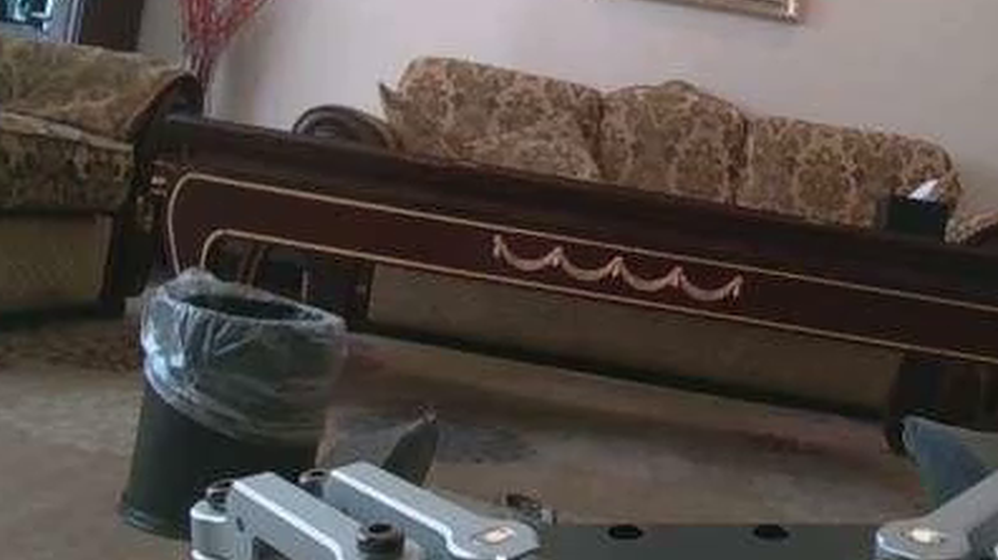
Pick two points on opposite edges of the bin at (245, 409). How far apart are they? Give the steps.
Actual size ≈ 21.1 cm
Edge pixels: (142, 398), (325, 418)
Size in pixels = √((325 − 142)² + (418 − 398)²) = 184 px
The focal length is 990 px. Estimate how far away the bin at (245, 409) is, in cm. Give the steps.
Depth = focal length × actual size ÷ size in pixels = 990 × 21.1 ÷ 184 = 113.5 cm
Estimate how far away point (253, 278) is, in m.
2.93
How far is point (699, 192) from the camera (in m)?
3.46
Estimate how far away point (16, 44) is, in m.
2.43
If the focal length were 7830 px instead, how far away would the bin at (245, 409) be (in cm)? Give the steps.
Depth = focal length × actual size ÷ size in pixels = 7830 × 21.1 ÷ 184 = 897.9 cm
